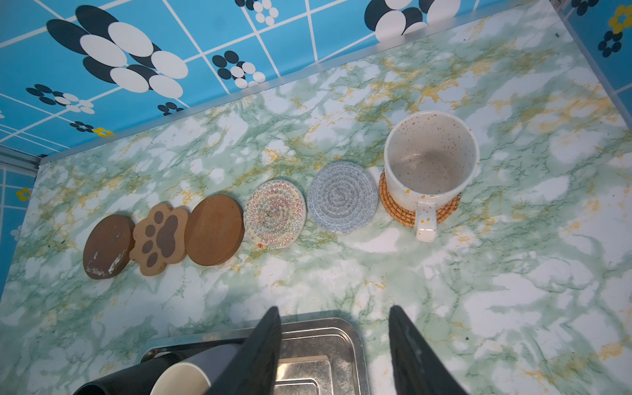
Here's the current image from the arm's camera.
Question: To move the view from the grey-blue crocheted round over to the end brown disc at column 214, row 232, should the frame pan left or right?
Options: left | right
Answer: left

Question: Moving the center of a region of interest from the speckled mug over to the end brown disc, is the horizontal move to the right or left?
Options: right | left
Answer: left

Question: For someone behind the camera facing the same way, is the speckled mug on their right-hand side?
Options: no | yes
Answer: yes

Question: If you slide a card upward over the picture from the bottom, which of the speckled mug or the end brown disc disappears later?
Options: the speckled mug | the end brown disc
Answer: the speckled mug

